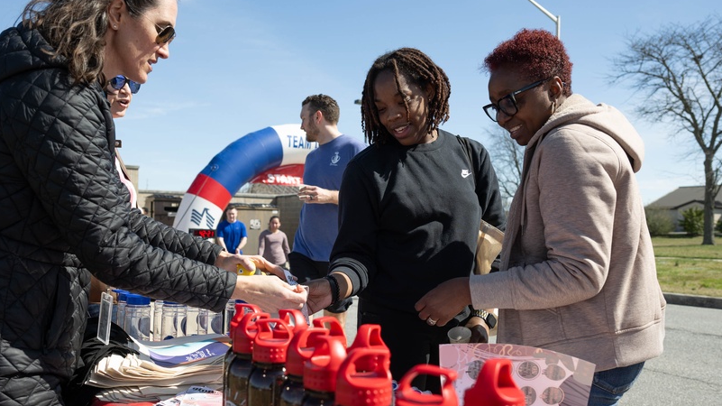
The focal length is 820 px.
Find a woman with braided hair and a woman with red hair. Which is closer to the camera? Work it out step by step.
Woman with braided hair: at (409, 210), depth ≈ 212.9 cm
Woman with red hair: at (568, 232), depth ≈ 166.5 cm
Compare the depths: 166.5 < 212.9
Closer: woman with red hair
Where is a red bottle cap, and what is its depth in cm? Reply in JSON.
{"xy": [426, 405], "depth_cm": 103.3}
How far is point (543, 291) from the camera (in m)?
1.680
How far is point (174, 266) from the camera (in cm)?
153.2
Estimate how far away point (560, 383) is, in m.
1.403
